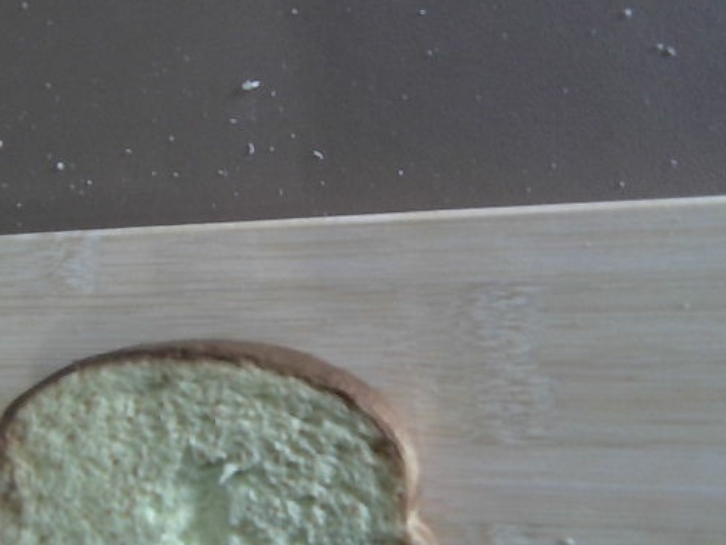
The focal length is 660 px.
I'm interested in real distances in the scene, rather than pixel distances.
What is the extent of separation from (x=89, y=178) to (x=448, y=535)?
13.8cm

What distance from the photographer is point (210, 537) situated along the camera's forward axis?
0.153 meters

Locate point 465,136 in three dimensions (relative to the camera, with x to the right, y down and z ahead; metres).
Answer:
(0.026, -0.035, 0.171)

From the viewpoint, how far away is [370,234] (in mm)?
160

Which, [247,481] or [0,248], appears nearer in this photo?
[247,481]

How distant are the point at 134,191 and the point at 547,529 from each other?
14.0 centimetres

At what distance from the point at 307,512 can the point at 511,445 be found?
50 millimetres

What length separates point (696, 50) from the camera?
0.162 m

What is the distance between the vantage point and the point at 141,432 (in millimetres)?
152

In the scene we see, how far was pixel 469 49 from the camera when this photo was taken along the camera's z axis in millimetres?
170

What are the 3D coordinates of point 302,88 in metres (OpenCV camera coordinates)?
(-0.016, -0.049, 0.178)

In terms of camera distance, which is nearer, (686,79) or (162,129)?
(686,79)

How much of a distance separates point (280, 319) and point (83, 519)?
67mm

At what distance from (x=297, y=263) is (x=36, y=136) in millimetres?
92

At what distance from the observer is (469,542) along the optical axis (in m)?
0.158

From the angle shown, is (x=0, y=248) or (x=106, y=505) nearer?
(x=106, y=505)

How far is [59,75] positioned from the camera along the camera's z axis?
189 millimetres

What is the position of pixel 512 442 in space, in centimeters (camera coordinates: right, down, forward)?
(3.5, 4.0, 15.6)

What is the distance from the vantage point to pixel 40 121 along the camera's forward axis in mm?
191

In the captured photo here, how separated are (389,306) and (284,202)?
0.044 m

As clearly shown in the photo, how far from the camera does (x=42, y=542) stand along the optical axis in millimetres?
158
